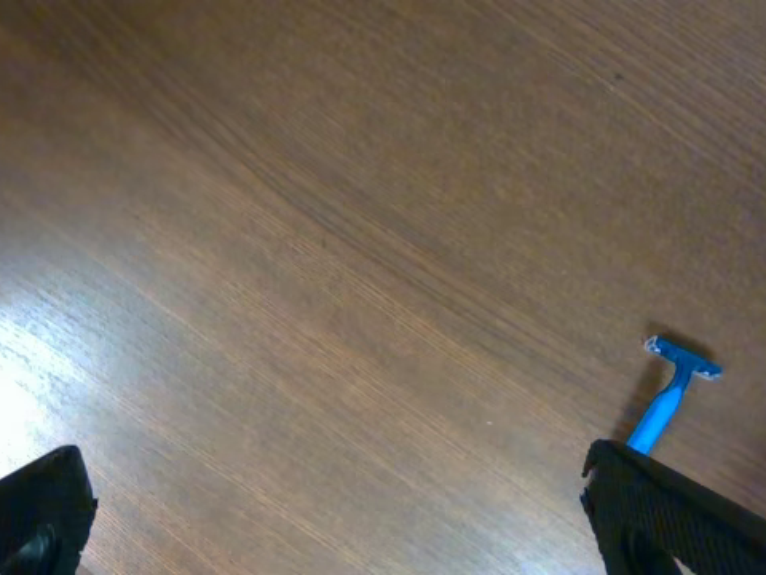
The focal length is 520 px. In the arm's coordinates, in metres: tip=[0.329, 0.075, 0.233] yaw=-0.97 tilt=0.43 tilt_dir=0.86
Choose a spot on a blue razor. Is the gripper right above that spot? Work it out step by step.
Blue razor: at (691, 364)
Going straight down, the gripper lands at: (387, 326)
Gap right in the image ≈ 0.183 m
Gap up in the image ≈ -0.018 m
Image right, in the arm's axes = (cos(yaw), sin(yaw)) = (cos(-0.97), sin(-0.97)) = (0.565, -0.825)
Image up, in the arm's axes = (-sin(yaw), cos(yaw)) = (0.825, 0.565)
Move = gap right × image right + gap up × image up = 0.183 × (0.565, -0.825) + (-0.018) × (0.825, 0.565) = (0.089, -0.161) m
New position = tip + move = (0.329, 0.075) + (0.089, -0.161) = (0.418, -0.086) m
Length of the move = √(0.089² + (-0.161)²) = 0.184 m
Lined up (within 0.02 m)? 0.184 ≥ 0.02, so no
